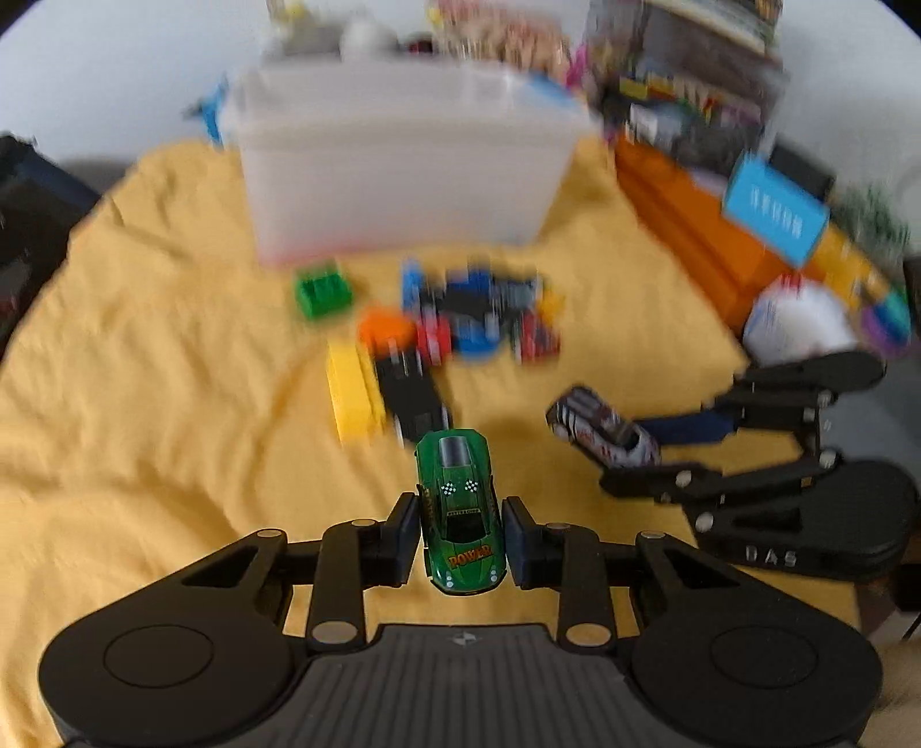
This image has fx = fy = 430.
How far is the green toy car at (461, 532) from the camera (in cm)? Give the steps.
Real span ≈ 5.5 cm
Edge pixels: (452, 428), (468, 596)
Apparent span = sqrt((468 - 452)^2 + (596 - 428)^2) = 169 px
Distance = focal length * real span / apparent span = 430 * 5.5 / 169 = 14.0 cm
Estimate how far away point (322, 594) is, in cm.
7.1
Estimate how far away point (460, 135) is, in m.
0.252
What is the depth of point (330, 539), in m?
0.092
